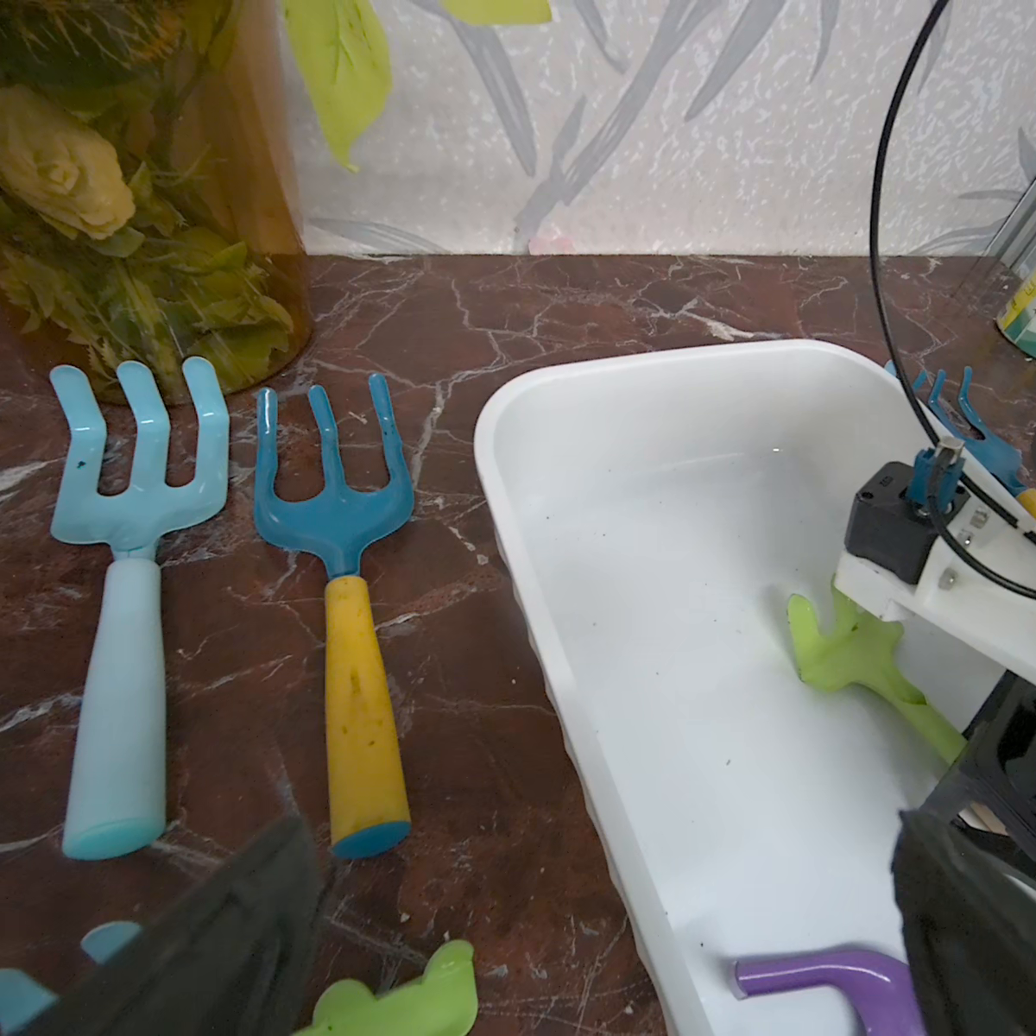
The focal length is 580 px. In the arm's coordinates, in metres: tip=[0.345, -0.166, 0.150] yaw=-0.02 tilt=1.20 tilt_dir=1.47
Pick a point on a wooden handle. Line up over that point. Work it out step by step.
Wooden handle: at (361, 739)
Going straight down, the gripper lands at: (519, 955)
Error right in the picture: about -0.064 m
Error up in the picture: about 0.055 m
Picture right, in the arm's axes = (cos(yaw), sin(yaw)) = (cos(-0.02), sin(-0.02)) = (1.000, -0.020)
Picture up, in the arm's axes = (-sin(yaw), cos(yaw)) = (0.020, 1.000)
Move = error right * picture right + error up * picture up = -0.064 * (1.000, -0.020) + 0.055 * (0.020, 1.000) = (-0.063, 0.056) m
Goal = tip + move = (0.345, -0.166) + (-0.063, 0.056) = (0.282, -0.110) m
Distance to move = sqrt((-0.063)^2 + 0.056^2) = 0.084 m
Lined up already (within 0.02 m)? 0.084 >= 0.02, so no
